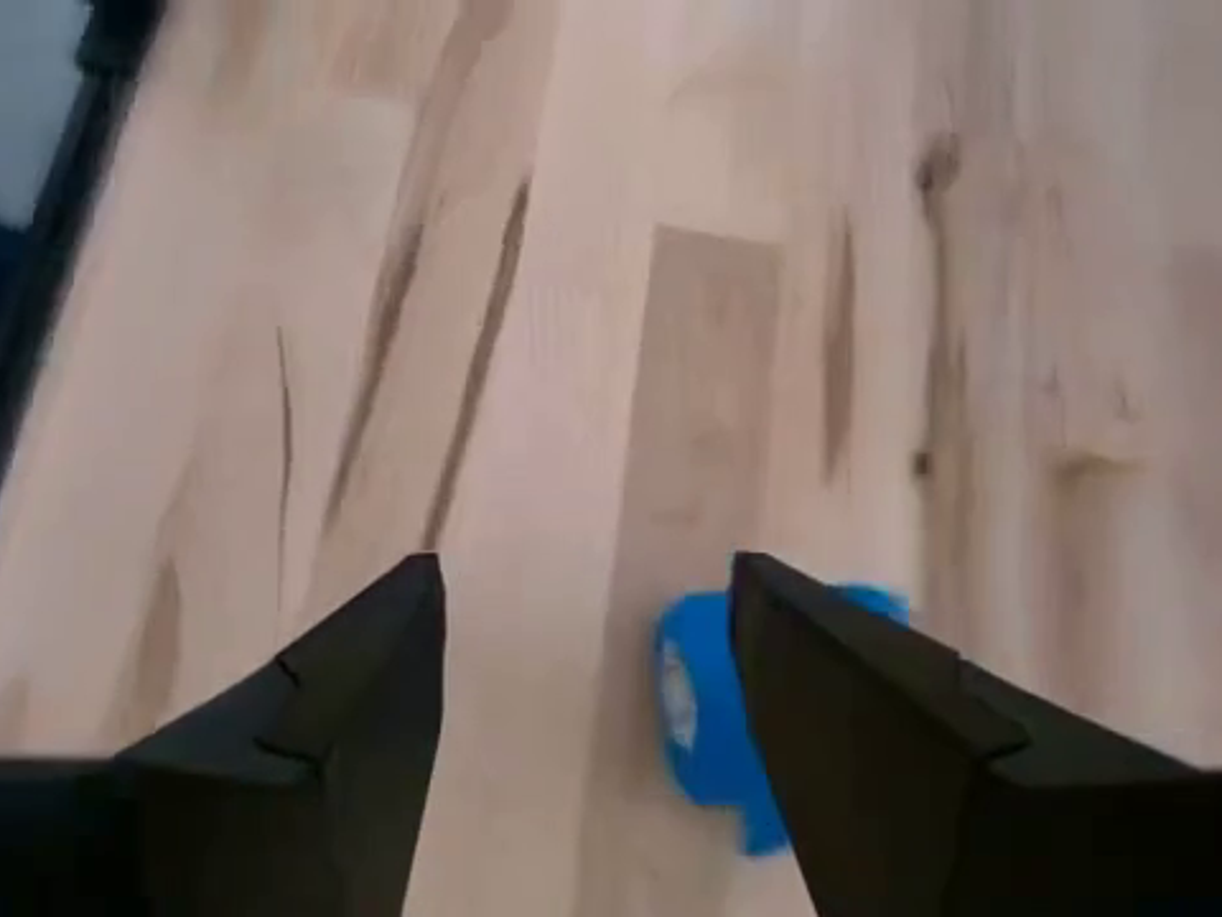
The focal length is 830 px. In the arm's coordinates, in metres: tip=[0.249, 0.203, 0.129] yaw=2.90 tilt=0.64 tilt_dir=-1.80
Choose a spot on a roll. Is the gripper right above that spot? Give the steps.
Roll: at (698, 719)
Where the gripper would land: (553, 646)
Error right in the image ≈ 0.033 m
Error up in the image ≈ -0.020 m
Image right, in the arm's axes = (cos(yaw), sin(yaw)) = (cos(2.90), sin(2.90)) = (-0.971, 0.239)
Image up, in the arm's axes = (-sin(yaw), cos(yaw)) = (-0.239, -0.971)
Move = error right × image right + error up × image up = 0.033 × (-0.971, 0.239) + (-0.020) × (-0.239, -0.971) = (-0.027, 0.027) m
Target = tip + move = (0.249, 0.203) + (-0.027, 0.027) = (0.222, 0.230) m
Distance to move = √((-0.027)² + 0.027²) = 0.038 m
Lined up (within 0.02 m)? 0.038 ≥ 0.02, so no
